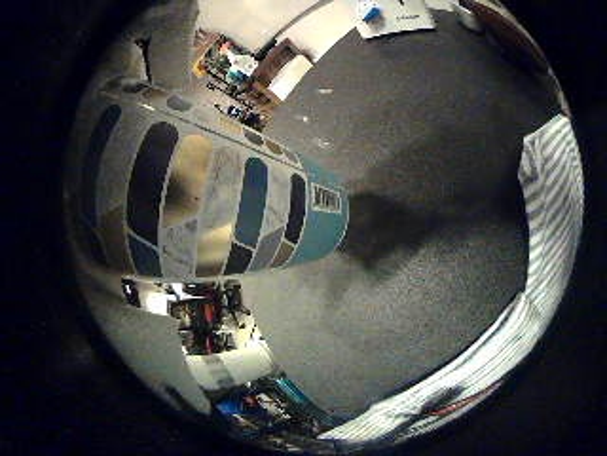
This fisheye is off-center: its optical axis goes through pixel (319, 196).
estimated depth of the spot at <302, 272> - 0.148 metres
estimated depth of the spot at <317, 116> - 0.210 metres
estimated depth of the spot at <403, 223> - 0.104 metres
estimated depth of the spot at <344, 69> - 0.213 metres
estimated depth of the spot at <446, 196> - 0.088 metres
